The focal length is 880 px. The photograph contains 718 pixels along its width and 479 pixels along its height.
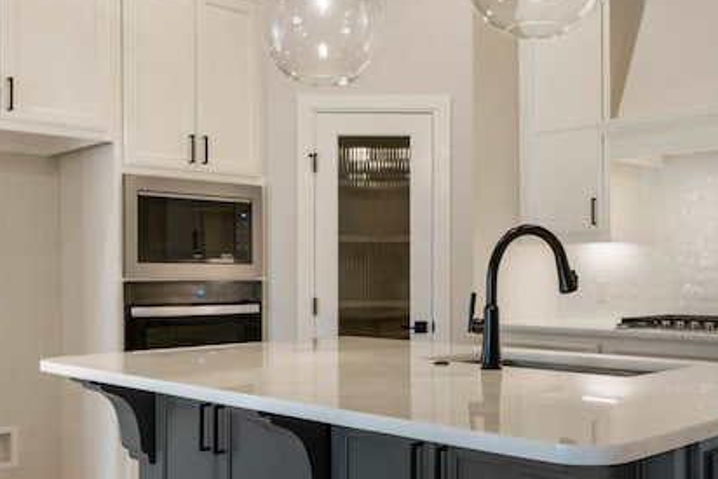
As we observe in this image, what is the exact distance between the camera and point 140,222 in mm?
4419

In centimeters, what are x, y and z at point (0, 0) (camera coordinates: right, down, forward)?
(-155, -103, 402)

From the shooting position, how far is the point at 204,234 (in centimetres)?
466

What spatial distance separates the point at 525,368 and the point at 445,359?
253mm

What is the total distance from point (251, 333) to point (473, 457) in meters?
3.03

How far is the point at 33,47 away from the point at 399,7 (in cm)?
186

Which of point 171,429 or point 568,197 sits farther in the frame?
point 568,197

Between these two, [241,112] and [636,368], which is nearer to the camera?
[636,368]

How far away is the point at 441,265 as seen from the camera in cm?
469

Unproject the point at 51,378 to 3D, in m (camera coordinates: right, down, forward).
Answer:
(-1.62, 0.74, 4.77)

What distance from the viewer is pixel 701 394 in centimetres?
185

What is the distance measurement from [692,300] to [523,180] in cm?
110

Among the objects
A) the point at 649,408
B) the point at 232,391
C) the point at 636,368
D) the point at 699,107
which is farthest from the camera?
the point at 699,107

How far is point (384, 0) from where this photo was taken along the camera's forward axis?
191 inches

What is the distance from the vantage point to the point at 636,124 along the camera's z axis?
13.8 ft

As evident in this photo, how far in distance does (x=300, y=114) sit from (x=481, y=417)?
342cm

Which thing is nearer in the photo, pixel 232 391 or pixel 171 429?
pixel 232 391

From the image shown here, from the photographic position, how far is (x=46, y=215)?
15.7ft

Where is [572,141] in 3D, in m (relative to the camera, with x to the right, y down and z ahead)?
(1.11, -0.51, 4.54)

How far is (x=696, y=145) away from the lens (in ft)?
13.1

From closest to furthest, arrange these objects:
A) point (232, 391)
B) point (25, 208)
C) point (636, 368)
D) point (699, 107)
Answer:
point (232, 391), point (636, 368), point (699, 107), point (25, 208)

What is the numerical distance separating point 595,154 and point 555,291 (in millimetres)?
1007

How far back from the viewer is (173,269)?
4515 millimetres
